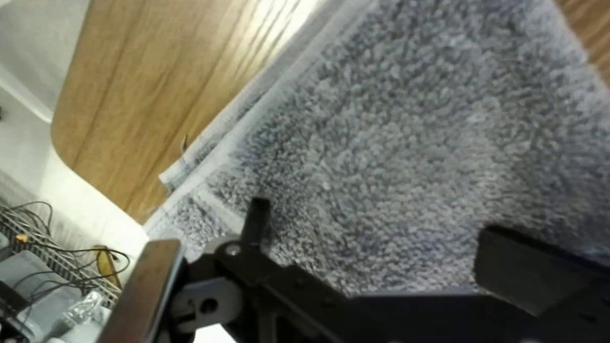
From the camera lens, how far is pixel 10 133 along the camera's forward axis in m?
1.26

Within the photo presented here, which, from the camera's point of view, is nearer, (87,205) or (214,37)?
(214,37)

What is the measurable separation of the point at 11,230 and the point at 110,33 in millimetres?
1563

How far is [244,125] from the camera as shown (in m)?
0.15

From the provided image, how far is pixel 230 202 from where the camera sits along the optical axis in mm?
168

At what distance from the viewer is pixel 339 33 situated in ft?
0.42

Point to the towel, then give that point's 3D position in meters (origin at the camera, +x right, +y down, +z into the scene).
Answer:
[393,125], at (0.032, -0.017, 0.134)

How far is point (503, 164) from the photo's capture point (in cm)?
13.1

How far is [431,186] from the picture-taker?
13.8 cm

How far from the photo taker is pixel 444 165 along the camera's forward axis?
13.5cm

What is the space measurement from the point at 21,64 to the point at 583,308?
1.44 metres

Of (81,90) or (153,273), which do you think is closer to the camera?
(153,273)

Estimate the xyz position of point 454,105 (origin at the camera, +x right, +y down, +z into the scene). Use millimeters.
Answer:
(50, -22, 126)

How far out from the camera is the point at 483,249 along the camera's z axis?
0.14 metres

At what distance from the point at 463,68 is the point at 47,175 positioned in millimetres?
1486

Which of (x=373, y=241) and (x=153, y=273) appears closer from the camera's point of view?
(x=153, y=273)

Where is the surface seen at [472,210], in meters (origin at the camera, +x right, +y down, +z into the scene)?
(0.062, 0.014, 0.139)

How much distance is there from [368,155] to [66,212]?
1470mm
